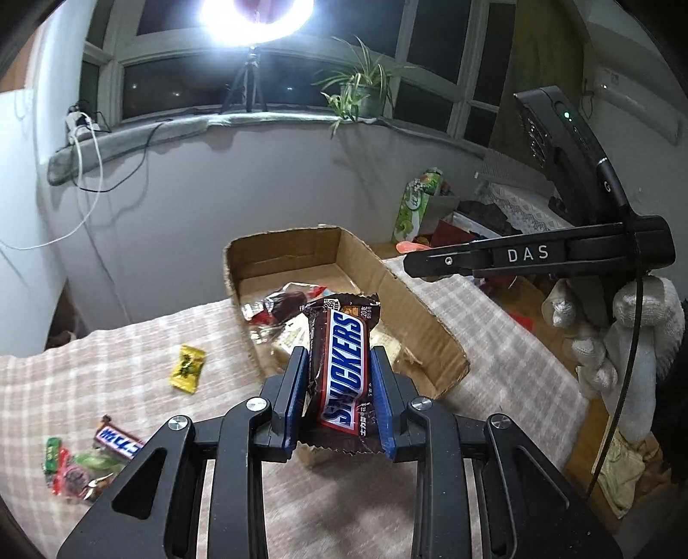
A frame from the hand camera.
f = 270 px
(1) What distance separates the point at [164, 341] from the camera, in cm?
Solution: 23.9 cm.
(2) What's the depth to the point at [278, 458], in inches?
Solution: 2.6 in.
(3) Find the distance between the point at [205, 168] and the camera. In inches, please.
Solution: 20.0 in.
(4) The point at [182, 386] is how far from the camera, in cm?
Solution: 20.2 cm.
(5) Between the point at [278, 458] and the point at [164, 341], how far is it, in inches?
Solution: 9.6 in.
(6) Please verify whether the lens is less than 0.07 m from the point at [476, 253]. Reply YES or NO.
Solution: NO.
